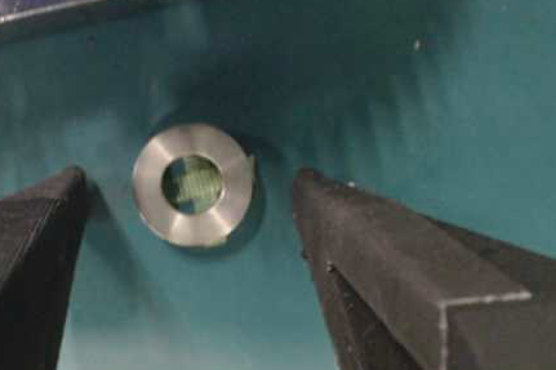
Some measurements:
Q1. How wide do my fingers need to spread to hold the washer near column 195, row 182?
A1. Looks like 2.4cm.

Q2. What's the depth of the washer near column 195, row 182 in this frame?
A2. Looks like 17.5cm.

